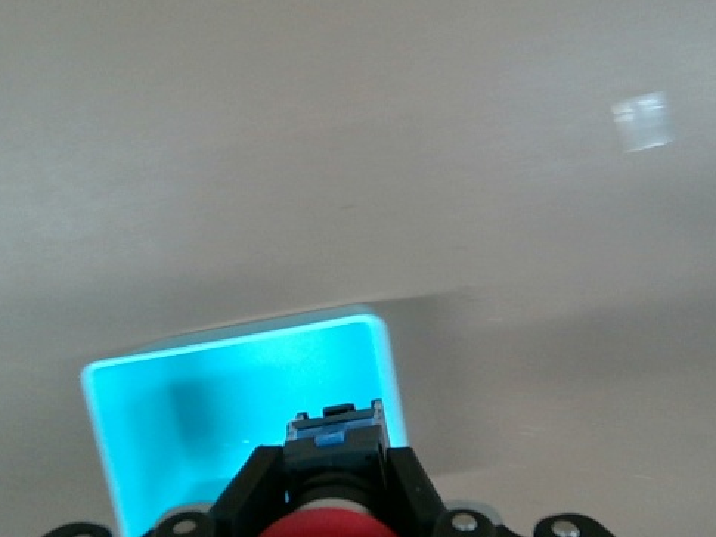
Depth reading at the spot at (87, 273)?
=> I'd estimate 33.8 centimetres.
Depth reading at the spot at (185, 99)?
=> I'd estimate 32.4 centimetres.
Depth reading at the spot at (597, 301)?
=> I'd estimate 33.1 centimetres.
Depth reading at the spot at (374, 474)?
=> I'd estimate 13.7 centimetres.
